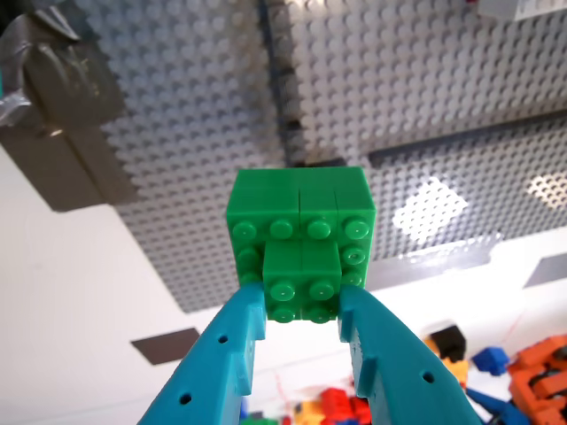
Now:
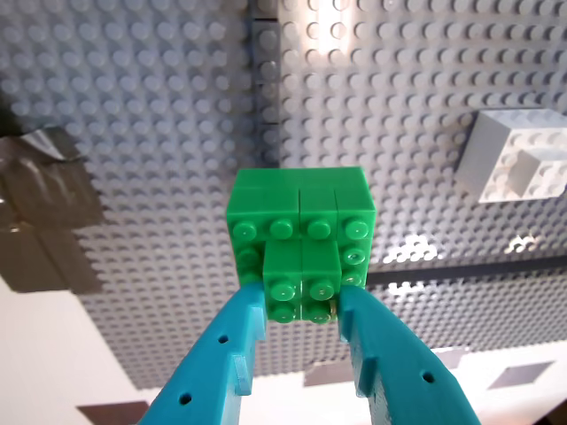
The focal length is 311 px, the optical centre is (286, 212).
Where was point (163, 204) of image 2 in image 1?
[180, 84]
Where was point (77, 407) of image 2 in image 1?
[131, 342]
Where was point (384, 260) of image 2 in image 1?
[406, 129]
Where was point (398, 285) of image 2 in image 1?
[422, 153]
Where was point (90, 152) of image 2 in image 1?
[101, 27]
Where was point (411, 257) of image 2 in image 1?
[433, 122]
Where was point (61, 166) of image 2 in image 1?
[77, 47]
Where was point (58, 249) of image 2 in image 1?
[88, 152]
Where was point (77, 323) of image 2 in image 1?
[118, 241]
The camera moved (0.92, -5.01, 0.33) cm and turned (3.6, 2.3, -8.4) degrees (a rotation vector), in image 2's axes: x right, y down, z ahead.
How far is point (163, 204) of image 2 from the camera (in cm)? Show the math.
In image 1: (180, 84)
Lens distortion: small
Without the rotation = (180, 84) rotated by (-3.6, -2.3, 8.4) degrees = (187, 90)
Disparity in y = 90 − 204 = -114 px
Pixels from centre = 90 − 212 = -122 px
Depth = (focal length × move down − pixels from centre × move ahead) ÷ disparity = (311 × (-5.01) − (-122) × 0.33) ÷ (-114) = (-1558.11 − (-40.26)) ÷ (-114) = -1517.85 ÷ (-114) = 13.3 cm
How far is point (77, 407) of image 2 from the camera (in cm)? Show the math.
In image 1: (131, 342)
Lens distortion: small
Without the rotation = (131, 342) rotated by (-3.6, -2.3, 8.4) degrees = (91, 342)
Disparity in y = 342 − 407 = -65 px
Pixels from centre = 342 − 212 = 130 px
Depth = (focal length × move down − pixels from centre × move ahead) ÷ disparity = (311 × (-5.01) − 130 × 0.33) ÷ (-65) = (-1558.11 − 42.9) ÷ (-65) = -1601.01 ÷ (-65) = 24.6 cm
